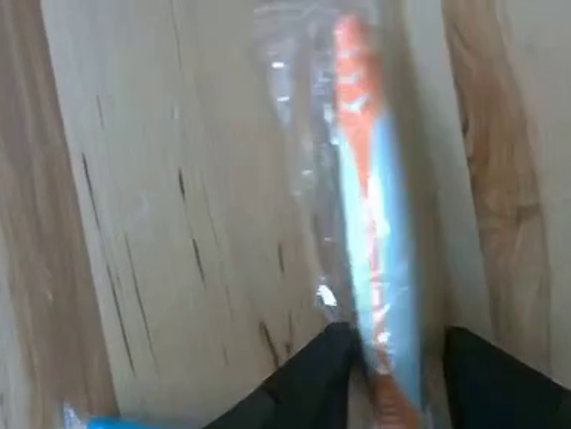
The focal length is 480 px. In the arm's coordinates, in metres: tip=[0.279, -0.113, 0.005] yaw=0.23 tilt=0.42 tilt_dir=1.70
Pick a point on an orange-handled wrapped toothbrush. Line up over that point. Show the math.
Orange-handled wrapped toothbrush: pixel (364, 254)
Going straight down, the gripper lands at: (396, 355)
Gap right in the image ~ -0.008 m
Gap up in the image ~ 0.021 m
Image right, in the arm's axes = (cos(yaw), sin(yaw)) = (cos(0.23), sin(0.23)) = (0.974, 0.228)
Image up, in the arm's axes = (-sin(yaw), cos(yaw)) = (-0.228, 0.974)
Move = gap right * image right + gap up * image up = -0.008 * (0.974, 0.228) + 0.021 * (-0.228, 0.974) = (-0.013, 0.019) m
New position = tip + move = (0.279, -0.113) + (-0.013, 0.019) = (0.266, -0.094) m
Distance to move = sqrt((-0.013)**2 + 0.019**2) = 0.023 m
Lined up before the move (within 0.02 m)? 0.023 >= 0.02, so no
